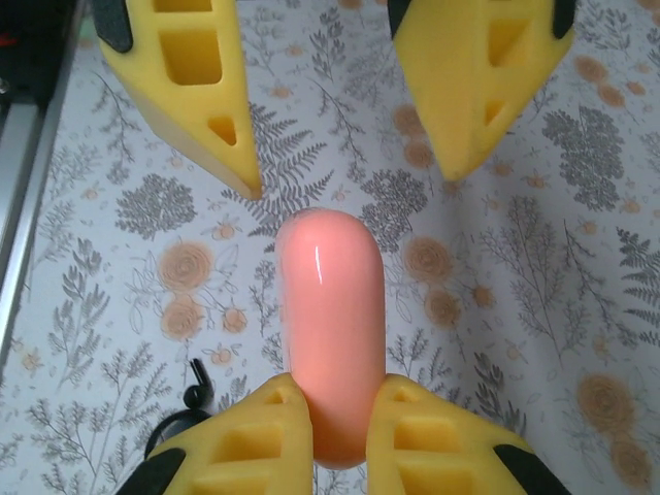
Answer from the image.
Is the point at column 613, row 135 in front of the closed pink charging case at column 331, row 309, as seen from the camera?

no

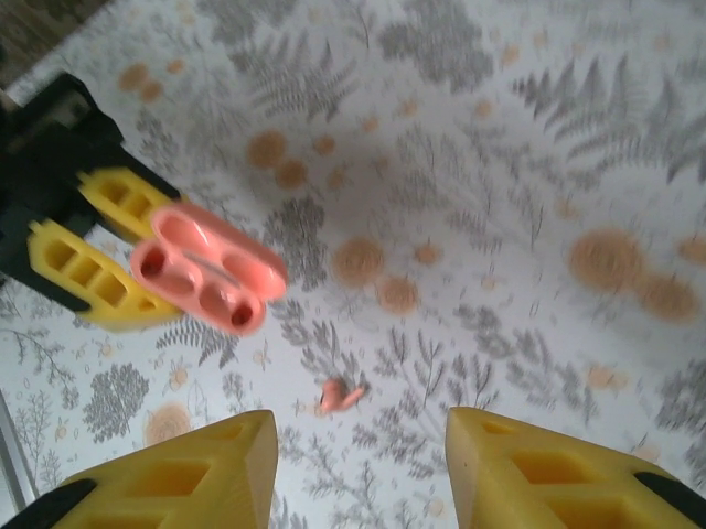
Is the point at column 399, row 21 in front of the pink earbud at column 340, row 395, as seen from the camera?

no

